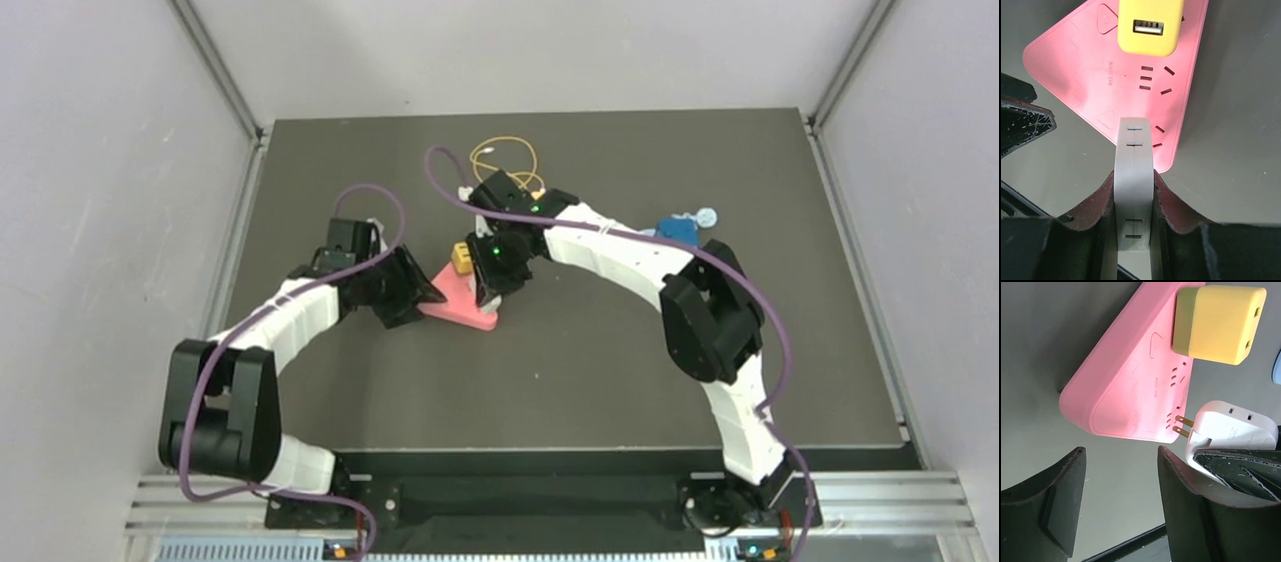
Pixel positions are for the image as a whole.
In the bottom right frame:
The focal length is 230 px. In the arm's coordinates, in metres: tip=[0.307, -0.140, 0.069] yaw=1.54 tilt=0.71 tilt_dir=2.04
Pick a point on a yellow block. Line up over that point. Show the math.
Yellow block: at (1218, 322)
Where the gripper would land: (1081, 418)
Error right in the picture ≈ 0.057 m
Error up in the picture ≈ 0.075 m
Picture right, in the arm's axes = (cos(yaw), sin(yaw)) = (cos(1.54), sin(1.54)) = (0.031, 1.000)
Picture up, in the arm's axes = (-sin(yaw), cos(yaw)) = (-1.000, 0.031)
Move = error right × picture right + error up × picture up = 0.057 × (0.031, 1.000) + 0.075 × (-1.000, 0.031) = (-0.073, 0.059) m
New position = tip + move = (0.307, -0.140) + (-0.073, 0.059) = (0.234, -0.081) m
Length of the move = √((-0.073)² + 0.059²) = 0.094 m
Already lined up (within 0.02 m)? 0.094 ≥ 0.02, so no
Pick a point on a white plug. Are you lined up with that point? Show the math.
White plug: at (1233, 428)
Where the gripper would land: (1081, 418)
Error right in the picture ≈ 0.073 m
Error up in the picture ≈ 0.006 m, ignoring height (the point only appears below the landing spot because of the viewpoint)
Picture right, in the arm's axes = (cos(yaw), sin(yaw)) = (cos(1.54), sin(1.54)) = (0.031, 1.000)
Picture up, in the arm's axes = (-sin(yaw), cos(yaw)) = (-1.000, 0.031)
Move = error right × picture right + error up × picture up = 0.073 × (0.031, 1.000) + 0.006 × (-1.000, 0.031) = (-0.004, 0.073) m
New position = tip + move = (0.307, -0.140) + (-0.004, 0.073) = (0.303, -0.067) m
Length of the move = √((-0.004)² + 0.073²) = 0.073 m
Lined up (within 0.02 m)? 0.073 ≥ 0.02, so no
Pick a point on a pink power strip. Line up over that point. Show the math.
Pink power strip: at (1122, 393)
Where the gripper would land: (1081, 418)
Error right in the picture ≈ 0.006 m
Error up in the picture ≈ 0.037 m
Picture right, in the arm's axes = (cos(yaw), sin(yaw)) = (cos(1.54), sin(1.54)) = (0.031, 1.000)
Picture up, in the arm's axes = (-sin(yaw), cos(yaw)) = (-1.000, 0.031)
Move = error right × picture right + error up × picture up = 0.006 × (0.031, 1.000) + 0.037 × (-1.000, 0.031) = (-0.037, 0.007) m
New position = tip + move = (0.307, -0.140) + (-0.037, 0.007) = (0.270, -0.133) m
Length of the move = √((-0.037)² + 0.007²) = 0.038 m
Already lined up (within 0.02 m)? 0.038 ≥ 0.02, so no
